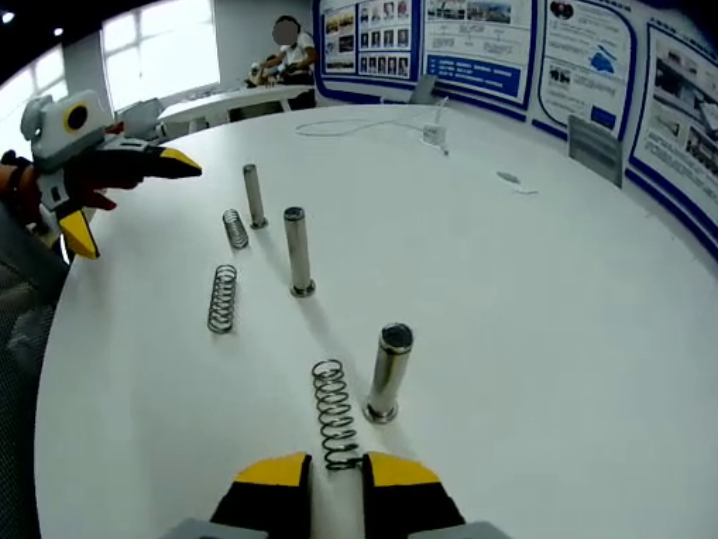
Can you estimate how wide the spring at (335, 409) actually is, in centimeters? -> Approximately 1.6 cm
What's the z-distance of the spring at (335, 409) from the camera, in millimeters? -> Approximately 139 mm
